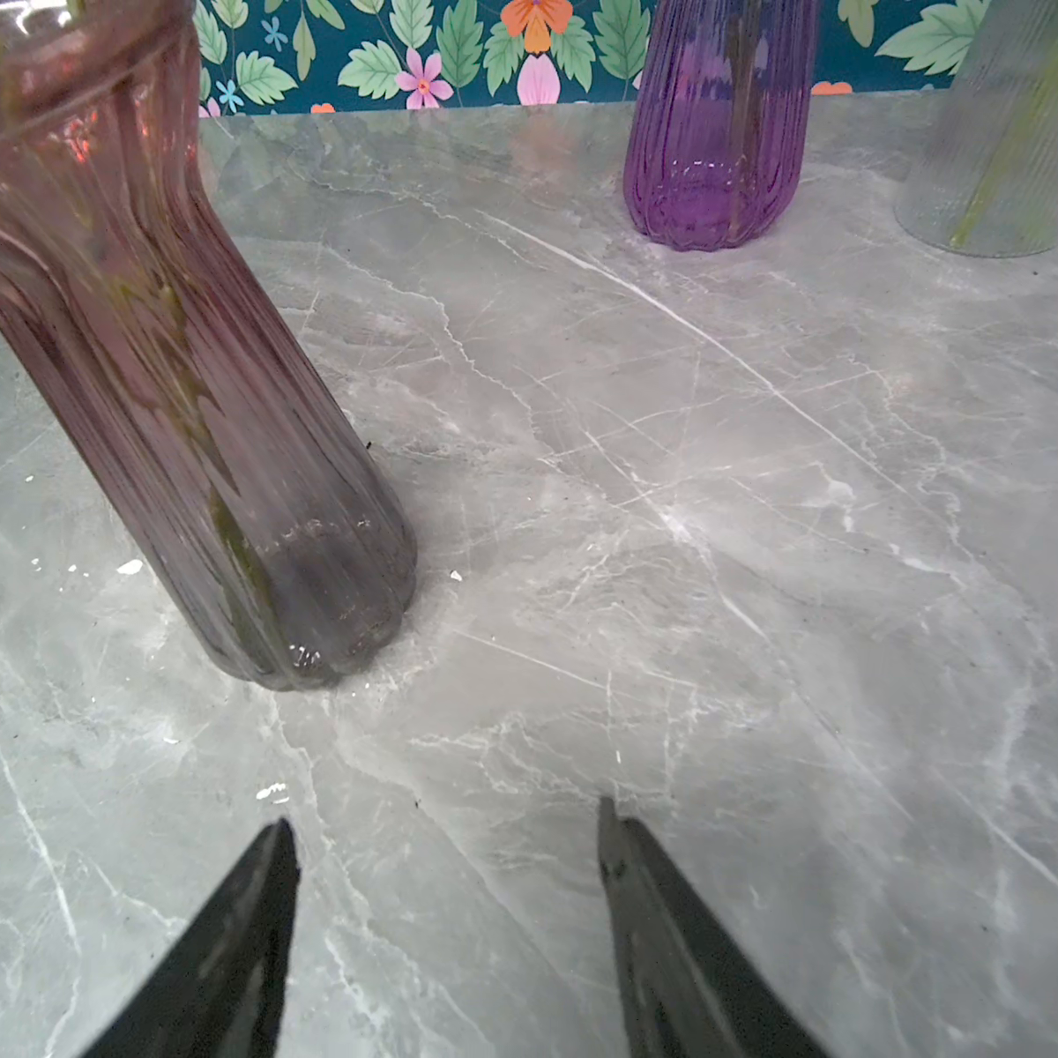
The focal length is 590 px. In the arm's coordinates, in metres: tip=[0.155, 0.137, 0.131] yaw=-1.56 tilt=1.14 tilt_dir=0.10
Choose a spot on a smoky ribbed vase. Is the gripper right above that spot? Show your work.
Smoky ribbed vase: pixel (1057, 75)
Spot straight below the gripper: (517, 928)
Offset right in the image: about 0.295 m
Offset up in the image: about 0.313 m
Image right, in the arm's axes = (cos(yaw), sin(yaw)) = (cos(-1.56), sin(-1.56)) = (0.011, -1.000)
Image up, in the arm's axes = (-sin(yaw), cos(yaw)) = (1.000, 0.011)
Move = offset right * image right + offset up * image up = 0.295 * (0.011, -1.000) + 0.313 * (1.000, 0.011) = (0.316, -0.292) m
New position = tip + move = (0.155, 0.137) + (0.316, -0.292) = (0.471, -0.155) m
Length of the move = sqrt(0.316^2 + (-0.292)^2) = 0.430 m
Lined up (within 0.02 m)? 0.430 >= 0.02, so no
